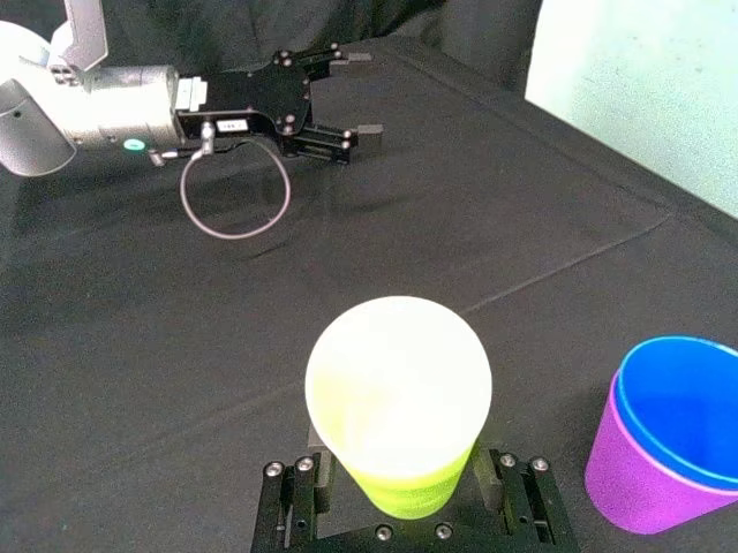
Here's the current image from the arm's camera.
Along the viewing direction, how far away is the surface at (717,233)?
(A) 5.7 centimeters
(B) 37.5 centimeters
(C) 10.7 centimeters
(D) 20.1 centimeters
(B)
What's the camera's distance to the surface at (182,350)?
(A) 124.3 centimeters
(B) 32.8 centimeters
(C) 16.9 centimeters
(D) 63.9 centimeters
(B)
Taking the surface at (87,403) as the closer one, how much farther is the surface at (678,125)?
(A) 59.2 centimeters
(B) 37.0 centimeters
(B)
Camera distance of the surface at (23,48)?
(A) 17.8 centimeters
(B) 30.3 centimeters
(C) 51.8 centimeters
(B)
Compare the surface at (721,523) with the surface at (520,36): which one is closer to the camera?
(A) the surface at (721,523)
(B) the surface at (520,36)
(A)
